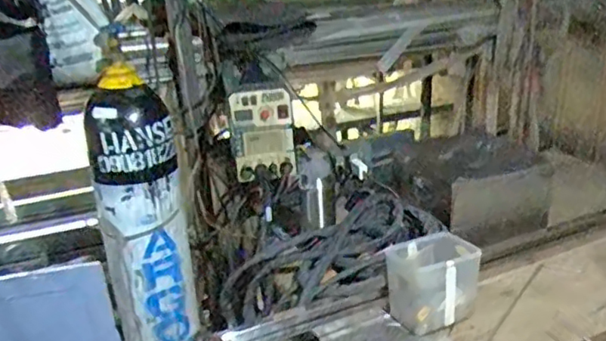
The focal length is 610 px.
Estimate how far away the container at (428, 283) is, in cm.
128.0
